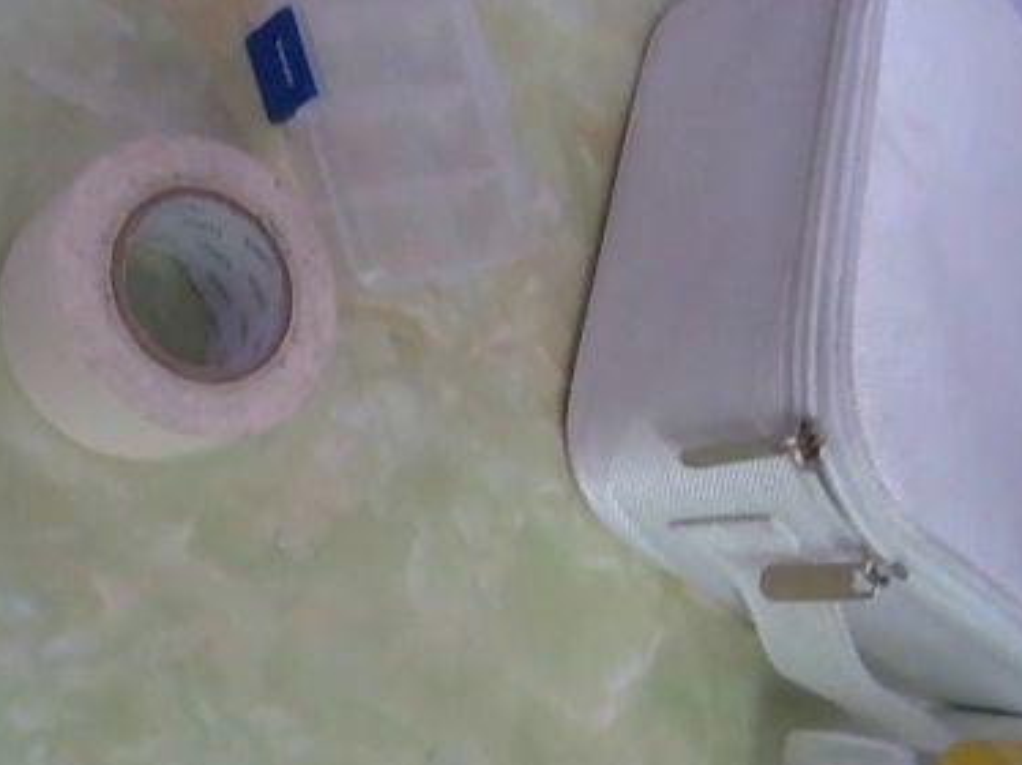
Which half of the frame is the better place to drop a tool that must not touch the pale round roll, left or right?
right

Would the pale round roll sit on the left once the photo is rotated through 180 degrees?
no

